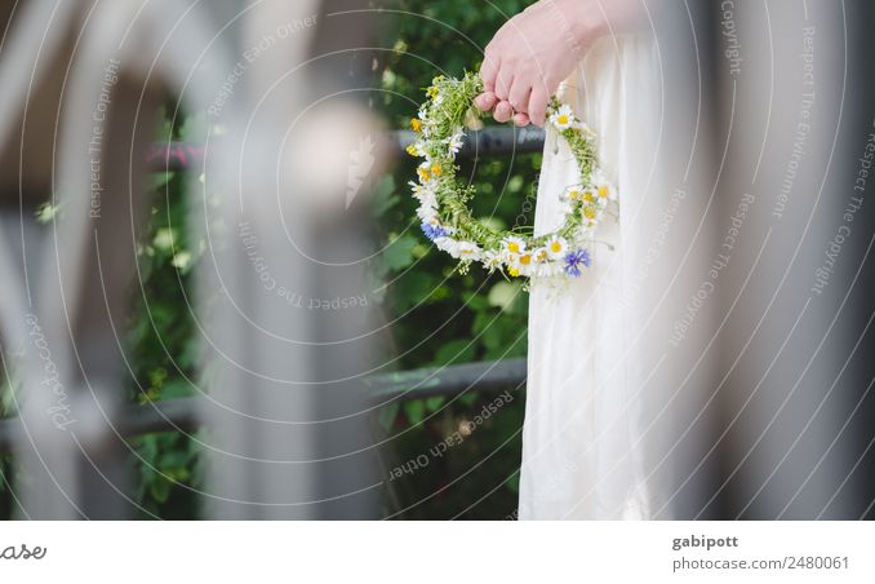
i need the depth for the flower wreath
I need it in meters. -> Around 1.49 meters.
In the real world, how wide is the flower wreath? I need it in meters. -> Around 0.21 meters.
